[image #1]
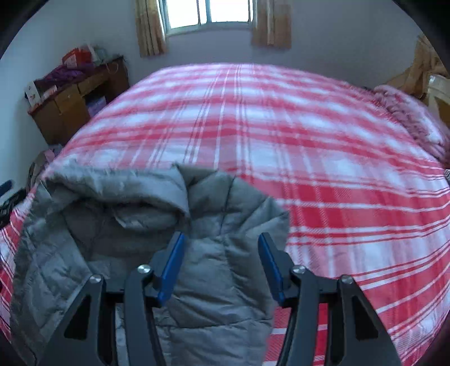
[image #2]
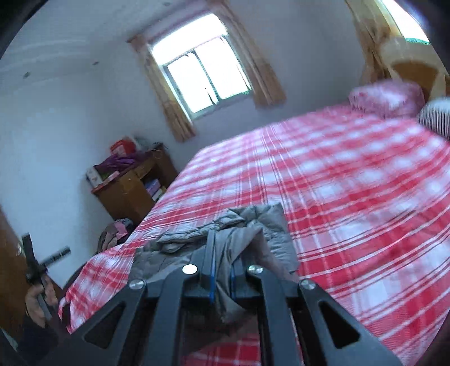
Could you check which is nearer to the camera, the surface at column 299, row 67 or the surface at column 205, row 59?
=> The surface at column 299, row 67.
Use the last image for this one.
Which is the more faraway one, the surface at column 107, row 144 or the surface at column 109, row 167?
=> The surface at column 107, row 144.
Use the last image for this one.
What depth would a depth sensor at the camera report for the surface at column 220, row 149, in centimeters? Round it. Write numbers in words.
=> One hundred twenty-five centimetres.
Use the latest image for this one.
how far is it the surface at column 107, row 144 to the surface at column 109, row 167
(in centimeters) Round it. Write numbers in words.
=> Seventy-four centimetres.
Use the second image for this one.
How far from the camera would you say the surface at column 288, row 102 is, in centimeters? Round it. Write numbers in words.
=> One hundred seventy-seven centimetres.
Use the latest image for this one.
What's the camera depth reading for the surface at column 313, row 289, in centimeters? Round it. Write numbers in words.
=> Six centimetres.
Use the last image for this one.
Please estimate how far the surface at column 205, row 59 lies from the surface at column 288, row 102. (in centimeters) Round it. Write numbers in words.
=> One hundred twenty centimetres.
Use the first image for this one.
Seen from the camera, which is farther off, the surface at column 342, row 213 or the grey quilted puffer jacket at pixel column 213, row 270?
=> The surface at column 342, row 213.
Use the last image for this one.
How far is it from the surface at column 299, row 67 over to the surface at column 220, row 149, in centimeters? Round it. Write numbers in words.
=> One hundred fifty-one centimetres.
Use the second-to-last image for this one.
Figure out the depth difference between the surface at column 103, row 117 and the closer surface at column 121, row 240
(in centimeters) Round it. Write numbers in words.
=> Twenty-nine centimetres.
